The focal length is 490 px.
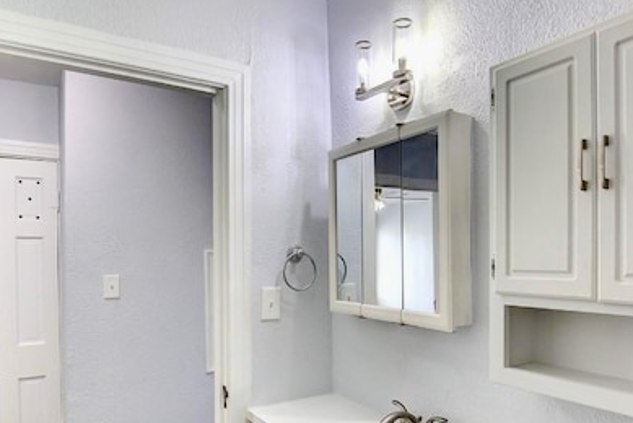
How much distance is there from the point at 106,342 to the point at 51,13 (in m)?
1.65

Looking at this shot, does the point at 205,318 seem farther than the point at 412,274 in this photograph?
Yes

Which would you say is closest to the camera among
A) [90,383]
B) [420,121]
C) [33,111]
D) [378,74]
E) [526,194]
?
[526,194]

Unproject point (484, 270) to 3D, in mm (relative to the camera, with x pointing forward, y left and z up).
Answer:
(1363, -473, -170)

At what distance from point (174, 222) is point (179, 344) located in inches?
27.5

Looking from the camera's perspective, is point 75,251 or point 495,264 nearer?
point 495,264

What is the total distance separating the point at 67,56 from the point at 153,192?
1.26 metres

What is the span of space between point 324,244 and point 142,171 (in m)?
1.30

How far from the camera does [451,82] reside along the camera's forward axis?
1527 millimetres

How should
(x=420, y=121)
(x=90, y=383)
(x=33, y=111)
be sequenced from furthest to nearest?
(x=33, y=111) → (x=90, y=383) → (x=420, y=121)

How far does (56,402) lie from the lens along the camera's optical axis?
286cm

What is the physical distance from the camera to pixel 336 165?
1.82 meters

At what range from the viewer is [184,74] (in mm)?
1754

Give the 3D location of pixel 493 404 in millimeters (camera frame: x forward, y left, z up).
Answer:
(1312, -496, -540)

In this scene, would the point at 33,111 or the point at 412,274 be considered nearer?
the point at 412,274

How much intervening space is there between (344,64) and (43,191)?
204cm

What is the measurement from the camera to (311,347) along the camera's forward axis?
75.2 inches

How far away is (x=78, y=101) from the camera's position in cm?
264

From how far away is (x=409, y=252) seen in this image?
153cm

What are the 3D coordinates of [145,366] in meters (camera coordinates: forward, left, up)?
(2.63, 0.94, -0.86)

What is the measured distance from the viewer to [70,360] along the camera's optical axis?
2461 mm

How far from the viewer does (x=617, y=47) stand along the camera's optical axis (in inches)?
38.2

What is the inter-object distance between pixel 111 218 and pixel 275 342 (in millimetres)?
1324
